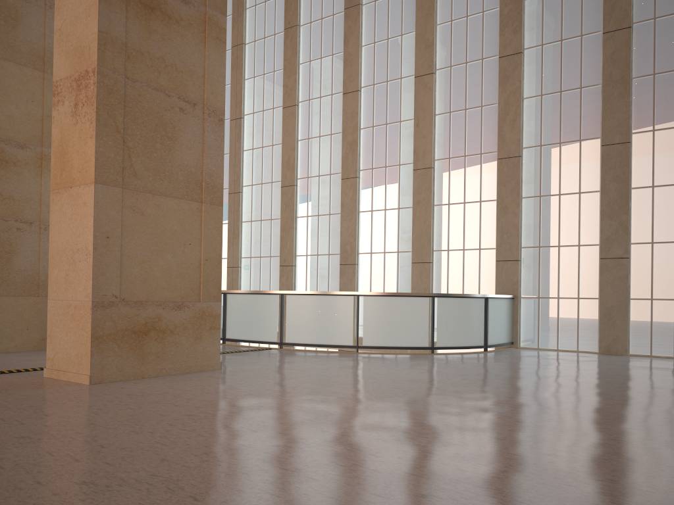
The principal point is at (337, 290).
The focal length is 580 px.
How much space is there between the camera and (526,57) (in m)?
19.6

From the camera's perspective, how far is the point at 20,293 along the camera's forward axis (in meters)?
15.6

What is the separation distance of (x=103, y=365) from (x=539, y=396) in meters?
7.56

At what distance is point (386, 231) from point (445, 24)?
7.87m

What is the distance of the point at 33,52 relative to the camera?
625 inches

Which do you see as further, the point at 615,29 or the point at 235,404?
the point at 615,29

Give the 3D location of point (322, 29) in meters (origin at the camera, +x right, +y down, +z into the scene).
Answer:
(-0.60, -11.08, 24.73)

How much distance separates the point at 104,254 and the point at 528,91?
50.1 ft

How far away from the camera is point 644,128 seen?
1749cm

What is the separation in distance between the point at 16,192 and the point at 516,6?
1674cm

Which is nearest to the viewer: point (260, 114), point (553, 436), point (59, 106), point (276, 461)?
point (276, 461)

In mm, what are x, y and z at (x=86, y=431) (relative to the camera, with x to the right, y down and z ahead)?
(-2889, 1621, 6720)

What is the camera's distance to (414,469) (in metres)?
5.44

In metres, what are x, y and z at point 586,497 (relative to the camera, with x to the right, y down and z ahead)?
(2.03, 1.68, 4.74)

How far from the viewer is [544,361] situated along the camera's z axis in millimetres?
15426

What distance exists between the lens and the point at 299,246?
2524 cm

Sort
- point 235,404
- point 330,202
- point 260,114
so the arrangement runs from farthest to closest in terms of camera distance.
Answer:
point 260,114 > point 330,202 > point 235,404

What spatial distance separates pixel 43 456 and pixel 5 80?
13338 mm

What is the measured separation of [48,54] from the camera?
16.2 m

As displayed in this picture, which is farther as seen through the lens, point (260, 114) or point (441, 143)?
point (260, 114)

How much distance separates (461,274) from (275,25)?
574 inches

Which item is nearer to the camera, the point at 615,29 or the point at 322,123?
the point at 615,29

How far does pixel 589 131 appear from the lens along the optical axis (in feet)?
60.4
